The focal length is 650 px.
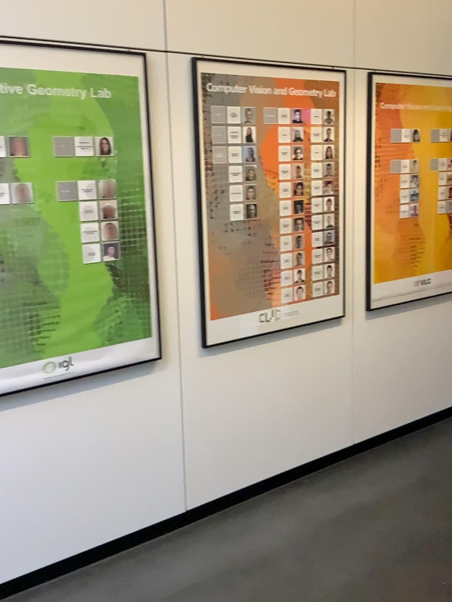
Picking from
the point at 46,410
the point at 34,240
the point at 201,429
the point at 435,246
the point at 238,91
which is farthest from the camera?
the point at 435,246

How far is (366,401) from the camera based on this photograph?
377cm

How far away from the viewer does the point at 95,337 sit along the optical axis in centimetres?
268

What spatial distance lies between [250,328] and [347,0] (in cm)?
174

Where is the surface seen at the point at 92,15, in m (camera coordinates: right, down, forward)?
(-0.52, -1.10, 2.46)

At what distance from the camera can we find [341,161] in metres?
3.35

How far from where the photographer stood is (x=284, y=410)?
134 inches

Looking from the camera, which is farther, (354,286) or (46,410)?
(354,286)

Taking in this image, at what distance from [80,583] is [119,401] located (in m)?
0.73

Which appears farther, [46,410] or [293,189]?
[293,189]

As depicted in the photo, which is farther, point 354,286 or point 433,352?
point 433,352

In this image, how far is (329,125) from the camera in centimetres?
326

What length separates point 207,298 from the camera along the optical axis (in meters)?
2.98

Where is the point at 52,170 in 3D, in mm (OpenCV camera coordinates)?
(-657, -495, 2454)

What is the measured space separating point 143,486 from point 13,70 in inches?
72.2

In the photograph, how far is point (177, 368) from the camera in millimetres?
2969

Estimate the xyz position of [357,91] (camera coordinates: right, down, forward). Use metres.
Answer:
(0.69, -1.10, 3.34)

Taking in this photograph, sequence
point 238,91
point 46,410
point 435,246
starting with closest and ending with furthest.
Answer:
point 46,410, point 238,91, point 435,246

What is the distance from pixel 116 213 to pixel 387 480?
6.59 ft

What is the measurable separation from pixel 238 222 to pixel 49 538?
1.57 meters

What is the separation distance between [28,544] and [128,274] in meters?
1.15

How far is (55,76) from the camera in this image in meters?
2.40

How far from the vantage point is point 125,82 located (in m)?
2.57
